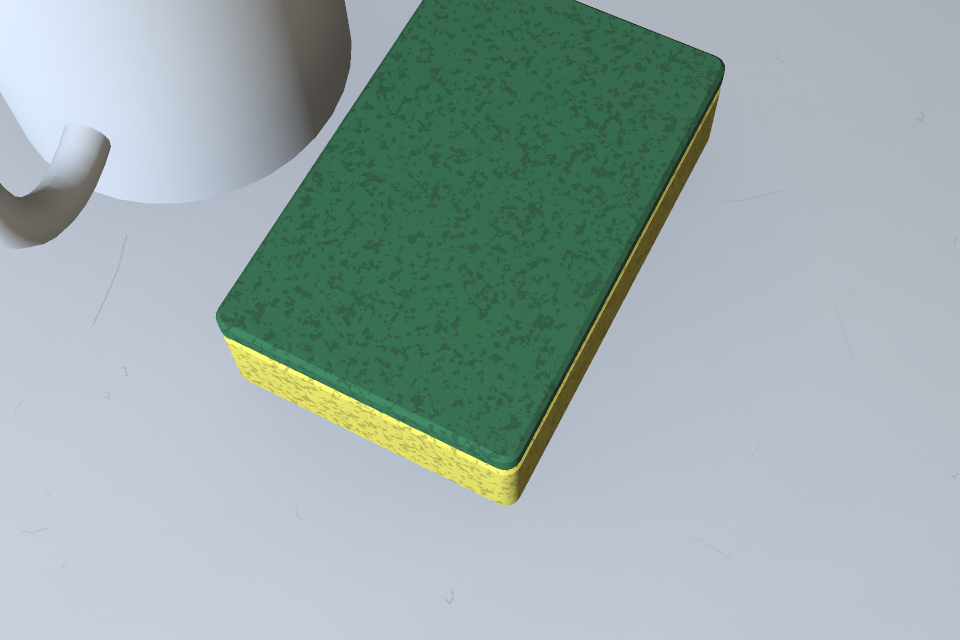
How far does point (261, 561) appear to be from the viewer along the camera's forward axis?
0.883 feet

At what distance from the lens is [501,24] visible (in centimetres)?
28.9

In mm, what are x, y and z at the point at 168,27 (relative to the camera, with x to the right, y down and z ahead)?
(-57, -54, 252)

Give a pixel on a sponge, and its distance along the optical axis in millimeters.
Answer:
(474, 231), 267 millimeters

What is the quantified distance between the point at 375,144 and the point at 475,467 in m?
0.07

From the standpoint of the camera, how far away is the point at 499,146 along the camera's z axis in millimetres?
276

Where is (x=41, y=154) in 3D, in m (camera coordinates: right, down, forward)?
(-0.099, -0.037, 0.309)

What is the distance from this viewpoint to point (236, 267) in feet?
0.98

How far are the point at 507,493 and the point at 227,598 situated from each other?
0.192 ft

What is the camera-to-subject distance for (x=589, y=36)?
0.29 metres

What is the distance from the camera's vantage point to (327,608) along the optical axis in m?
0.27

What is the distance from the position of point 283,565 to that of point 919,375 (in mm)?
136

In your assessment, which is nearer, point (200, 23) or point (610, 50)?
point (200, 23)

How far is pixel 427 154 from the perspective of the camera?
0.28 metres

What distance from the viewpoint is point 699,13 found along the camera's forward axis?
32.4cm

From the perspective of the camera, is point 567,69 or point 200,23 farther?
point 567,69

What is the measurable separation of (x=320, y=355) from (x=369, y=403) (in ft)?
0.04

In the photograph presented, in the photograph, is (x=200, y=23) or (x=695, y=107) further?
(x=695, y=107)
